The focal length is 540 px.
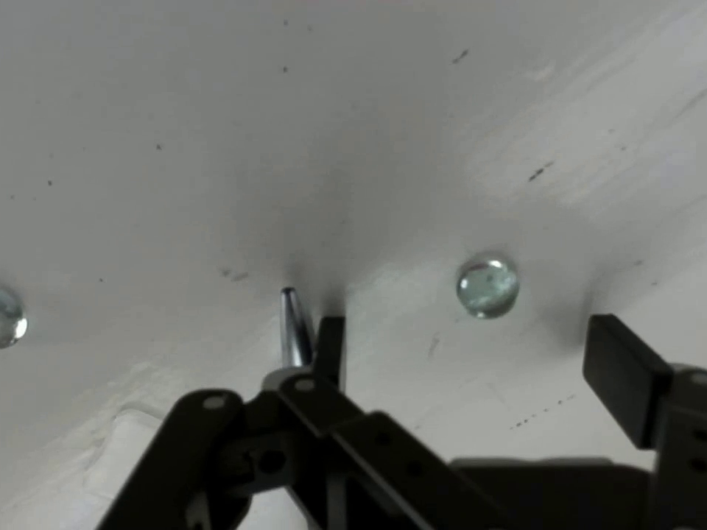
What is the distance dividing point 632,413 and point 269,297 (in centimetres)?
10.3

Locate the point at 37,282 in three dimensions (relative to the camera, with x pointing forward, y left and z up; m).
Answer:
(0.158, 0.091, -0.005)

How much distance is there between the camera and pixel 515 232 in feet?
0.508

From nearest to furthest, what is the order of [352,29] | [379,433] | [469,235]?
1. [379,433]
2. [352,29]
3. [469,235]

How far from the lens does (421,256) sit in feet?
0.516

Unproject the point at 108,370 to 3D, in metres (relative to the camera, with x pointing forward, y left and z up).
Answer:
(0.169, 0.076, -0.033)

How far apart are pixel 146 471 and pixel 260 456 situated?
0.027m

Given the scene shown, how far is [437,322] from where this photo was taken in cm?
16.6

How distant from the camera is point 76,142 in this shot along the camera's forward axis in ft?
0.469

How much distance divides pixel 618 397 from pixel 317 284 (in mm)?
89

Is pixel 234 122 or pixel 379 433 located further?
pixel 234 122

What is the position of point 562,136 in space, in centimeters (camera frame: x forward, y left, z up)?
(14.4, -5.6, 3.5)

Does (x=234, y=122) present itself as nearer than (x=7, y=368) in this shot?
Yes

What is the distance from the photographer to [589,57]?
136mm

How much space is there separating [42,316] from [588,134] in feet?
0.537

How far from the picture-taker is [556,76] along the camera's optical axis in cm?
13.8

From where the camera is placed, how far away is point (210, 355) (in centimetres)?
16.8

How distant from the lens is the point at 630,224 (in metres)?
0.155

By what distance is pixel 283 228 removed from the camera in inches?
6.02

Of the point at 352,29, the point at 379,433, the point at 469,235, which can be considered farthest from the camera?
the point at 469,235

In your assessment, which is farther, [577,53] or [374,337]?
[374,337]

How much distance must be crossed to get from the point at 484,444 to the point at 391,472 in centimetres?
11.1

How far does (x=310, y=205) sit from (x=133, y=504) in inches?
3.44
